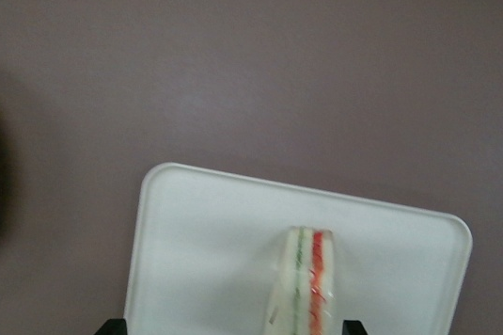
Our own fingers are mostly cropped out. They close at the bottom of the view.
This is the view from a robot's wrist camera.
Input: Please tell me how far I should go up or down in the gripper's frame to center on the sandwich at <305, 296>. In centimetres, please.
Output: 6.7 centimetres down
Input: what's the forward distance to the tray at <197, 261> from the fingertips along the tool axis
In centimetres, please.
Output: 25.2 centimetres
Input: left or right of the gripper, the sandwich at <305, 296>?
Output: Right
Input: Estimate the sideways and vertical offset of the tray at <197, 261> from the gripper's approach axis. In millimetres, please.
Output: 63 millimetres to the left / 51 millimetres down
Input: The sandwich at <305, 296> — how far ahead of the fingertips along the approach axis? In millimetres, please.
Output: 187 millimetres
